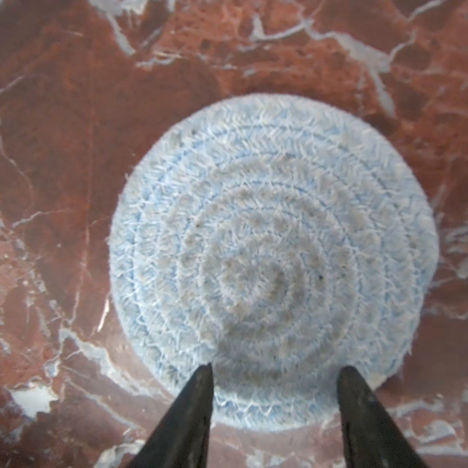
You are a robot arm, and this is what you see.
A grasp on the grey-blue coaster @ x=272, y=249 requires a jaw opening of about 4.2 in.
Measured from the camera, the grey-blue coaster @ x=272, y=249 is 3.7 in away.
